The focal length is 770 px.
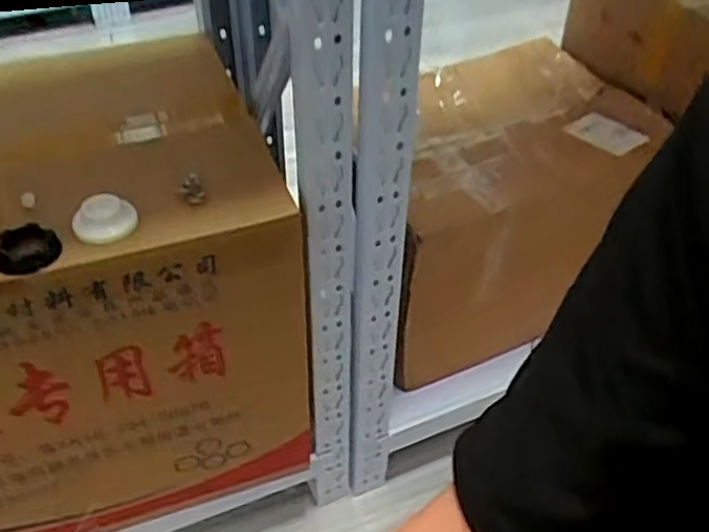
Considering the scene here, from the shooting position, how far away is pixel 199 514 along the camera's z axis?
103.8 cm

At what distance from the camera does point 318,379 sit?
949 millimetres

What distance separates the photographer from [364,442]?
1.072m

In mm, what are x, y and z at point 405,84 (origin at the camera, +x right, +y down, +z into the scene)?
(45, -159, 677)

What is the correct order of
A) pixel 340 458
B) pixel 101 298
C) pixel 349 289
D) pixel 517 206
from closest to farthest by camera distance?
pixel 101 298, pixel 349 289, pixel 517 206, pixel 340 458

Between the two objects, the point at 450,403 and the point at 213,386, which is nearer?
the point at 213,386

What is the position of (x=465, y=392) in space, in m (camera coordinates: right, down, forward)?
(0.163, 0.185, 1.138)

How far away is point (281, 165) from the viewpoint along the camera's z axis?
1112mm

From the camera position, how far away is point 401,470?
1179 millimetres

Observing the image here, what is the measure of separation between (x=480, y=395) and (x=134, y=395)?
523mm

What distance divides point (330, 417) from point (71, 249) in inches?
17.65

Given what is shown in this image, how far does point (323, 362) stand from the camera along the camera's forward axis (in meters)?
0.932

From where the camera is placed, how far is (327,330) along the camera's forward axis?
895 millimetres

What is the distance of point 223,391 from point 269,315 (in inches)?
4.69

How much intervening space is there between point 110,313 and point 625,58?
2.642 feet

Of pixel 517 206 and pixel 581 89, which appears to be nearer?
pixel 517 206

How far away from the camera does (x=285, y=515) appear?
1.144 metres

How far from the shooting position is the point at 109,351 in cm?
78.7

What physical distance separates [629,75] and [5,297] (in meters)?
0.879

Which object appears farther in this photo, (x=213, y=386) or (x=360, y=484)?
(x=360, y=484)

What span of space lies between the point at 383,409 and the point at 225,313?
335mm

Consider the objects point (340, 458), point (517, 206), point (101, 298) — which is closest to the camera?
point (101, 298)

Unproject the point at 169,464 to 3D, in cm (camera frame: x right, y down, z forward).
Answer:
(-22.5, 24.0, 94.1)
